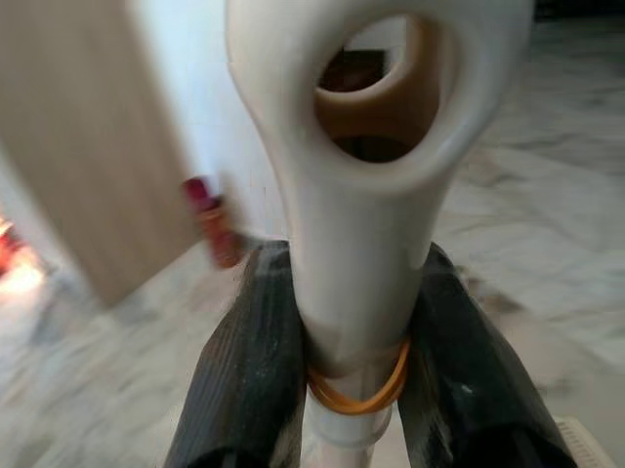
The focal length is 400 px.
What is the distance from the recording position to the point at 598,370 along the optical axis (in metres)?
0.895

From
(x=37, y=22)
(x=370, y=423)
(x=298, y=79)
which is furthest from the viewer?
(x=37, y=22)

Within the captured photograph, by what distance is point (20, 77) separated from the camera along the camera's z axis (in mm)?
878

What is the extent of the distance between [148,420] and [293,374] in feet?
3.418

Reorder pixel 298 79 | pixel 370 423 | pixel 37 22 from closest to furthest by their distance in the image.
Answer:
pixel 298 79
pixel 370 423
pixel 37 22

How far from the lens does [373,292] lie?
60 mm

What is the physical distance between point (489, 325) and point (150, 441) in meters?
1.022

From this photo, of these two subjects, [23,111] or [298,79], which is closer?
[298,79]

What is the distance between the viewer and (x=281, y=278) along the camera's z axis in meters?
0.070

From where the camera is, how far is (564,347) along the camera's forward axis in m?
0.941

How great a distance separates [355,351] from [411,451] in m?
0.020

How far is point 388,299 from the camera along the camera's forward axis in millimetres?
62

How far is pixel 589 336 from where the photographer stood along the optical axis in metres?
0.956

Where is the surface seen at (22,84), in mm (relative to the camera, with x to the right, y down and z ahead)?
(-653, -331, 886)

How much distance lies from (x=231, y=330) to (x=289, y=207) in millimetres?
21

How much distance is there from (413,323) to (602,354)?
110.0cm

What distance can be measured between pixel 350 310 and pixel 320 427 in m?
0.043

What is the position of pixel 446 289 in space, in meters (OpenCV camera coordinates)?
(0.024, 0.010, 0.073)

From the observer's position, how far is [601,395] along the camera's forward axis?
2.818 feet

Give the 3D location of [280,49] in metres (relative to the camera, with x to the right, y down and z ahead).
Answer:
(-0.005, -0.023, 0.051)

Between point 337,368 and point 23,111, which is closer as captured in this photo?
point 337,368

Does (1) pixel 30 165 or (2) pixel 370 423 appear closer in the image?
(2) pixel 370 423

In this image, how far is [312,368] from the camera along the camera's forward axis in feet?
0.236
